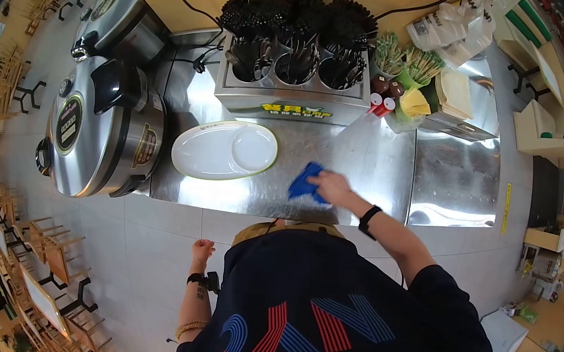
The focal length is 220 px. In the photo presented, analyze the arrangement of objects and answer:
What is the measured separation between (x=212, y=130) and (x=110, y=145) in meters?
0.339

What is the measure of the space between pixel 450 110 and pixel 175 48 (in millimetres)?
1120

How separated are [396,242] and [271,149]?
1.451ft

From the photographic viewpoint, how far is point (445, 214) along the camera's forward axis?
6.077ft

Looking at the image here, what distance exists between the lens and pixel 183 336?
1.109 ft

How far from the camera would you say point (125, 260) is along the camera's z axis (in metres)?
1.516

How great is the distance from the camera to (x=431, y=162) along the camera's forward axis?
2.350ft

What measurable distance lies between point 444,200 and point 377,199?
13.55 inches

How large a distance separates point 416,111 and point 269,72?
540 millimetres

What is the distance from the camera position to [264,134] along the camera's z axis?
26.14 inches

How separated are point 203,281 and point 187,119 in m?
0.611

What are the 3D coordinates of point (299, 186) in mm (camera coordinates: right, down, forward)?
(56, 34, 708)

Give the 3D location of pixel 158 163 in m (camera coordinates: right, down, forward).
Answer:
(-0.448, -0.047, 0.698)

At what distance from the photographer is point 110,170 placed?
45.4 centimetres

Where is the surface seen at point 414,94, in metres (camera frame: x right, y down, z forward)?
(0.480, -0.296, 0.634)

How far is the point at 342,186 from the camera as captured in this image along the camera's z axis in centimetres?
59.3

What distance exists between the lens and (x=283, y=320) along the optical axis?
0.223 meters

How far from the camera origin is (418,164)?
719 mm
